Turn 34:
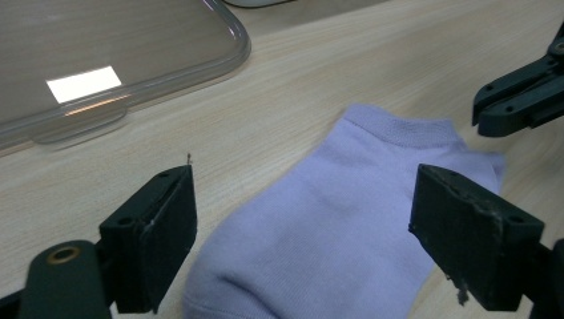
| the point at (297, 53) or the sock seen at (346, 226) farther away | the point at (297, 53) |
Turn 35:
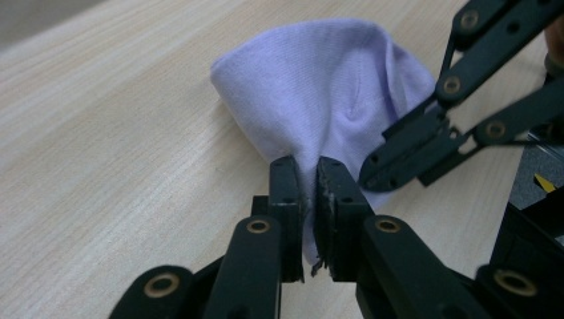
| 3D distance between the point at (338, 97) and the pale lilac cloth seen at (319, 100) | 21 millimeters |
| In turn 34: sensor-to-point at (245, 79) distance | 187 millimeters |
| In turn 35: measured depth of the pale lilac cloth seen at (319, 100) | 103 millimeters |
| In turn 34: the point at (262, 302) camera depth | 118 millimeters |
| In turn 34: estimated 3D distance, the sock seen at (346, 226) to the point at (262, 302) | 55 millimeters |
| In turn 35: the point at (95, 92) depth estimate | 131 millimeters |
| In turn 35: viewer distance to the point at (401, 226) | 65 millimeters |
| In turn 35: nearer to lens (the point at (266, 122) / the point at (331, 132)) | the point at (266, 122) |
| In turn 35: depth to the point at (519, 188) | 1039 millimeters |
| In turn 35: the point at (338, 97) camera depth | 120 millimeters |
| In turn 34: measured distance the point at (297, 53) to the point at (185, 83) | 87 millimeters |
